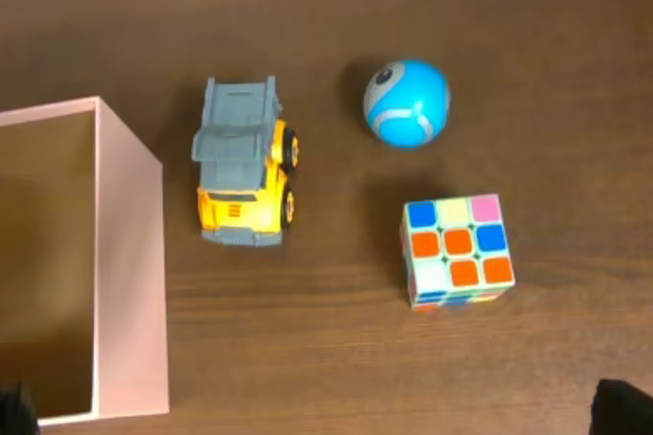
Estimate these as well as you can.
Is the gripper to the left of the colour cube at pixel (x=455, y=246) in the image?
yep
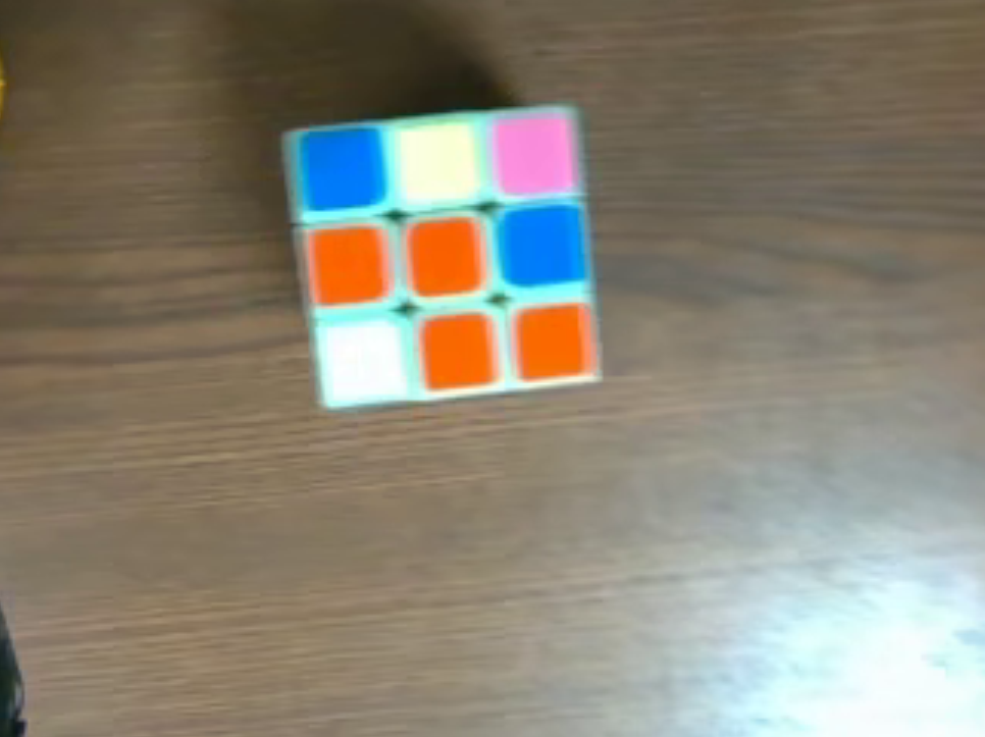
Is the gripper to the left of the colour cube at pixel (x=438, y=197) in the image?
nope
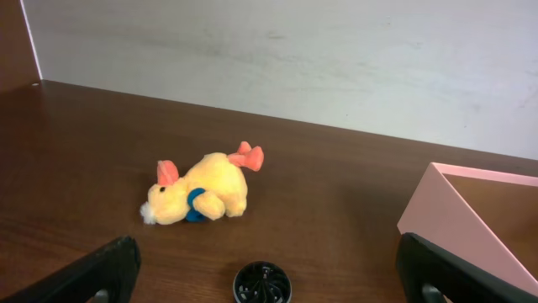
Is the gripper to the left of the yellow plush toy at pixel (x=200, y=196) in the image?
nope
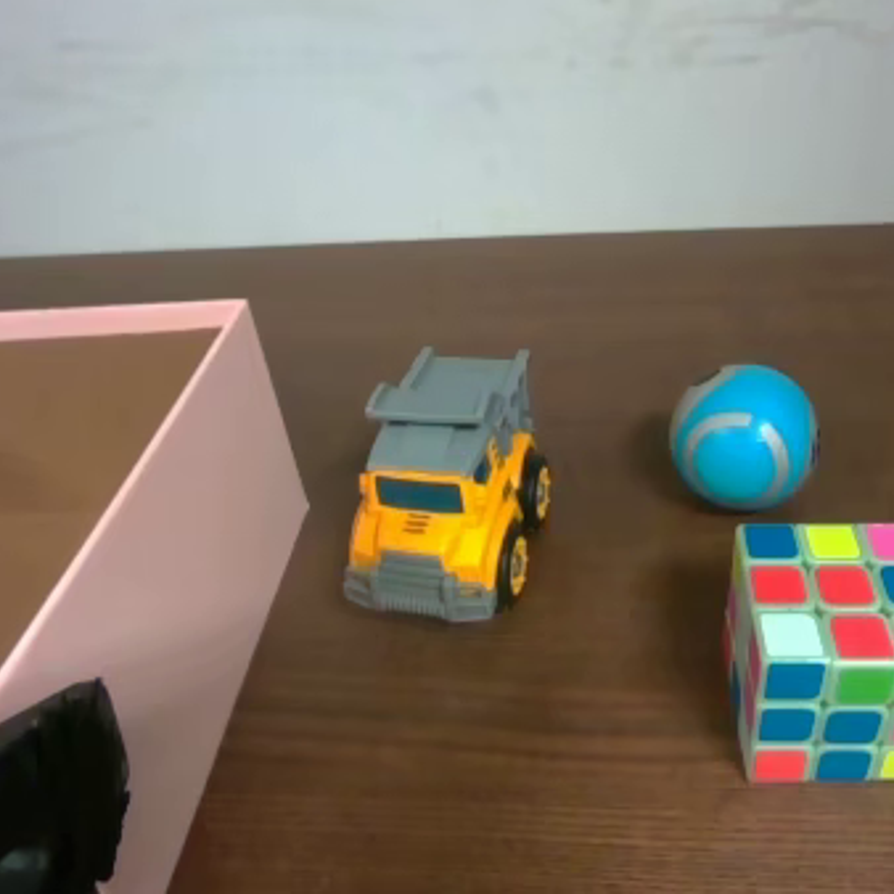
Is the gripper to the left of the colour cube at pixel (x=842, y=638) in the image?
yep
